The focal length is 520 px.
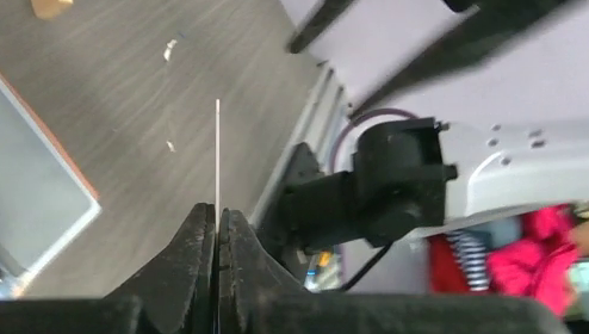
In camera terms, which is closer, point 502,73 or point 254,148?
point 254,148

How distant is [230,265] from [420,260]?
74.5cm

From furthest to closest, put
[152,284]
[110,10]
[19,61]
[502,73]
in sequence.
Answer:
[502,73], [110,10], [19,61], [152,284]

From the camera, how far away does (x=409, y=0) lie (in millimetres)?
663

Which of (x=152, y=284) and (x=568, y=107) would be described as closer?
(x=152, y=284)

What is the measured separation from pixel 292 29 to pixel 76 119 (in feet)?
1.35

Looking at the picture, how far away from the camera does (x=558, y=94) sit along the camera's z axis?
0.69 meters

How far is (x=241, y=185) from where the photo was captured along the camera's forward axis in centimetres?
44.3

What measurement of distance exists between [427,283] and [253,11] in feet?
1.58

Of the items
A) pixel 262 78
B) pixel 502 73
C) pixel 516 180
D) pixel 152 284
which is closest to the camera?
pixel 152 284

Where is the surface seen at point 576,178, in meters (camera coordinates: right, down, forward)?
(0.196, 0.008, 0.391)

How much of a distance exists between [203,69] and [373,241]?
20.7 cm

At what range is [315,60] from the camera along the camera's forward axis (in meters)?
0.70

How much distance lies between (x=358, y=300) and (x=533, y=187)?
1.304 ft

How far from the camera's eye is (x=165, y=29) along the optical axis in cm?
41.5

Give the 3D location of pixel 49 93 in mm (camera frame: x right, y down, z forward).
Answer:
(-146, -44, 290)

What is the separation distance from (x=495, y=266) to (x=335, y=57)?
0.39 meters

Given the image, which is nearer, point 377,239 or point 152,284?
point 152,284

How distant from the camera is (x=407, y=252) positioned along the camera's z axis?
761mm

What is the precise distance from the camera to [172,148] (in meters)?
0.38

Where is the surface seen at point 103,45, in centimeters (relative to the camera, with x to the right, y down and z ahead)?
(-13.4, -8.5, 34.3)

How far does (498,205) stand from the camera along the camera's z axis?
40.7cm

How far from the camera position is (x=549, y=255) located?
82.7 centimetres
